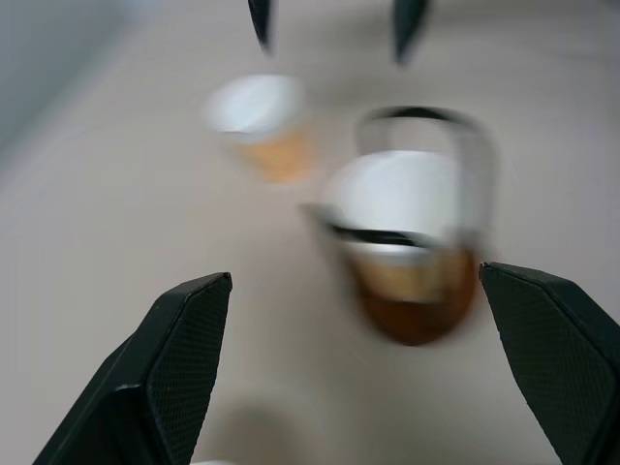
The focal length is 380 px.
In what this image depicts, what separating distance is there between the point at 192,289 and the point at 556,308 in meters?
0.073

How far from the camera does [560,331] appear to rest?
70 mm

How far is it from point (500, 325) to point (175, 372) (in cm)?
7.7

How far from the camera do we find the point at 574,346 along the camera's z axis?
0.215 feet

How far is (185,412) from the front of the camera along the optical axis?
0.232 ft

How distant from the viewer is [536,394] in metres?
0.079

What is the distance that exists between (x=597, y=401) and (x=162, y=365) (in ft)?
0.233

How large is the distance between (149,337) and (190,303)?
11 mm

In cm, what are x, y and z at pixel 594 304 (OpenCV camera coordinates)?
(5.3, 1.3, 7.1)

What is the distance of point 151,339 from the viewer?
0.066 meters

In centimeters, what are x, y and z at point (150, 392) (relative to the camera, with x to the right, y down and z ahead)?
(-2.5, 2.5, 6.0)

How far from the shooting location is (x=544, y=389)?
0.076 meters

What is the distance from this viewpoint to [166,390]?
0.210ft

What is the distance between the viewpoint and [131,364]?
0.062 metres

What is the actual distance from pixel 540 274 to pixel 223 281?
0.247 feet

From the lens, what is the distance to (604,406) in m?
0.060

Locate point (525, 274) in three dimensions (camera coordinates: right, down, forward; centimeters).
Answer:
(4.9, 0.9, 8.5)
